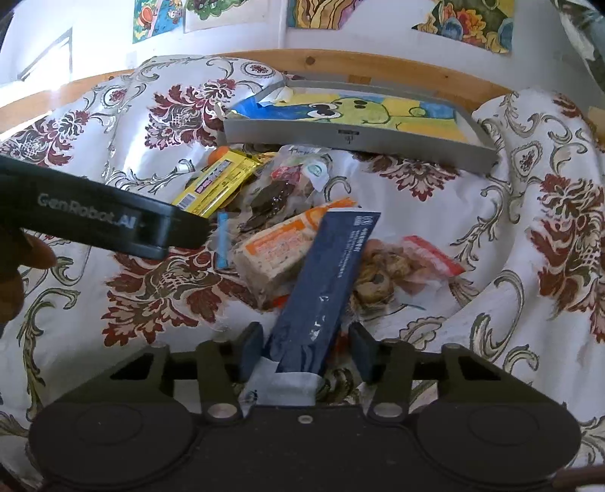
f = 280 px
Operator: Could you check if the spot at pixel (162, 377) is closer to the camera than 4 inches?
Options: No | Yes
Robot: Yes
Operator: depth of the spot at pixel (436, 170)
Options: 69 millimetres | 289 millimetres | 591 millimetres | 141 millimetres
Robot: 289 millimetres
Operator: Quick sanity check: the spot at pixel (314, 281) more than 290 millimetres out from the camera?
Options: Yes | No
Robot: No
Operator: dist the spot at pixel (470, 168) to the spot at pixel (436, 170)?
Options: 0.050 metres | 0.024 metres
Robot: 0.050 metres
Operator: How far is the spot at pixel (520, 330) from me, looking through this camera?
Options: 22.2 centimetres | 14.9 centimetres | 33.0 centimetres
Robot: 14.9 centimetres
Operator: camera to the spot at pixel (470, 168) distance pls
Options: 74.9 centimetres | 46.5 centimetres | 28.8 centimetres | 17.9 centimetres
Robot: 28.8 centimetres
